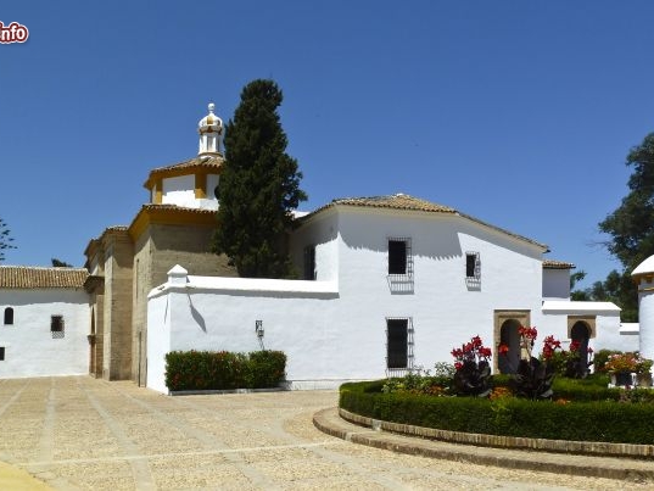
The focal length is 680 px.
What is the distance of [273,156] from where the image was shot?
70.8ft

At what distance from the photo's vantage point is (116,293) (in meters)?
25.3

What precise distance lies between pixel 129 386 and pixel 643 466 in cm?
1685

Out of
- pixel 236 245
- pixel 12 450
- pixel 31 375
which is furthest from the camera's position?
pixel 31 375

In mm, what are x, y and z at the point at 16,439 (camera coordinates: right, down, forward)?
(-4508, 2814, 9550)

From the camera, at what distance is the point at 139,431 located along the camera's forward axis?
10.4m

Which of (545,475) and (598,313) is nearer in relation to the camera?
(545,475)

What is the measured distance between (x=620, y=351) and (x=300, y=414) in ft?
50.8

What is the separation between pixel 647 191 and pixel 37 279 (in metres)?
34.8

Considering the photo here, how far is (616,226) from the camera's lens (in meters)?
42.2

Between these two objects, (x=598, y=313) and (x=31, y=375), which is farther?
(x=31, y=375)

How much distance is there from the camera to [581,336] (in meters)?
23.6

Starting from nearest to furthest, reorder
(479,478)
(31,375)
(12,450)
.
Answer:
(479,478) < (12,450) < (31,375)

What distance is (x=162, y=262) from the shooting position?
2170cm

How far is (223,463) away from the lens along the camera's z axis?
780 cm

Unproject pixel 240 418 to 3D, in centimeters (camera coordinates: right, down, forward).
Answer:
(-154, 308, 1196)

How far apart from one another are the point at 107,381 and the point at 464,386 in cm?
1726

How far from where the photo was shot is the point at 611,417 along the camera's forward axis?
7.71 meters

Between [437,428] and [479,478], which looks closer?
[479,478]

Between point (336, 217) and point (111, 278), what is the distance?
1027cm

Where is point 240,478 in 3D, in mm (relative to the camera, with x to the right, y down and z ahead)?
(-909, 2442, 7050)

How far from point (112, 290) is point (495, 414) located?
19.7m

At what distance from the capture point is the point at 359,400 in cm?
1046
